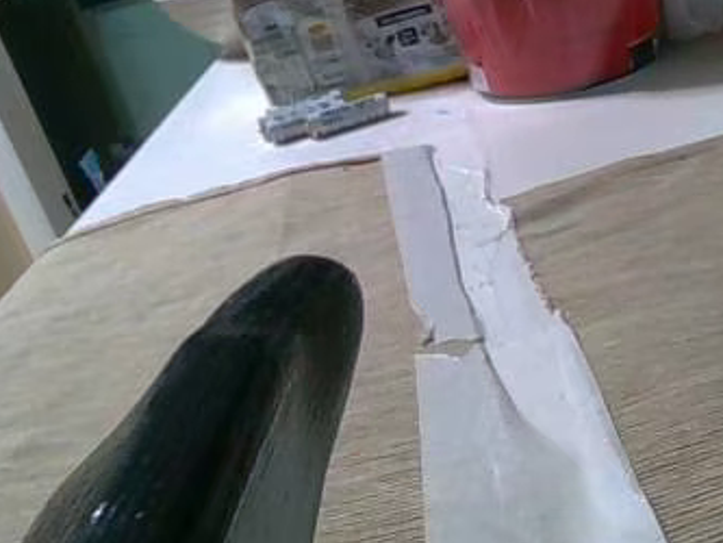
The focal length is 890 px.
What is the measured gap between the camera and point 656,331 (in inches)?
8.33

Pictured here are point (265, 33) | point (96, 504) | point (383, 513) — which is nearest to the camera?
point (96, 504)

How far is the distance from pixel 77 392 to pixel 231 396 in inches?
8.62

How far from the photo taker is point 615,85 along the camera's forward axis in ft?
1.303

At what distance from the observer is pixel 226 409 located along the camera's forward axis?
0.236ft

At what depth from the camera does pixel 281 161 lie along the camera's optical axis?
43.3 cm

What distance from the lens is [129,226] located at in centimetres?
41.0

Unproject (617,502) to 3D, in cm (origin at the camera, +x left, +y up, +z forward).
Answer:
(-5.0, -4.5, 16.6)

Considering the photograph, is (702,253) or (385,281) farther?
(385,281)

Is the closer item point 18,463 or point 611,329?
point 611,329

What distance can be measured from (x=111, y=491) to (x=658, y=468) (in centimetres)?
13.1

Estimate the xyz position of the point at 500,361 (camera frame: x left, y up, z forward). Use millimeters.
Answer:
(-36, -23, 224)

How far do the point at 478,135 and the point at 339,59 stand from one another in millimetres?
136

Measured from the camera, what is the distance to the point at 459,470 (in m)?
0.190

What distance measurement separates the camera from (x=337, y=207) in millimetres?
357

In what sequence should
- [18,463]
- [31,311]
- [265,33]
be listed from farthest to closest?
[265,33], [31,311], [18,463]

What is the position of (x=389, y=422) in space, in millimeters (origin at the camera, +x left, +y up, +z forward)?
(-7, -37, 215)

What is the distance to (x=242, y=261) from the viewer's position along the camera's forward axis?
335 millimetres

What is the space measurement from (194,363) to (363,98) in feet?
1.315

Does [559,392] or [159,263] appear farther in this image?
[159,263]

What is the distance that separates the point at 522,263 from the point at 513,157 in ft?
0.324

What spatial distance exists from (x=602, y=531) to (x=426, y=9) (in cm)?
36.5

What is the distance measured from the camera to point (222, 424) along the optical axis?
0.231ft
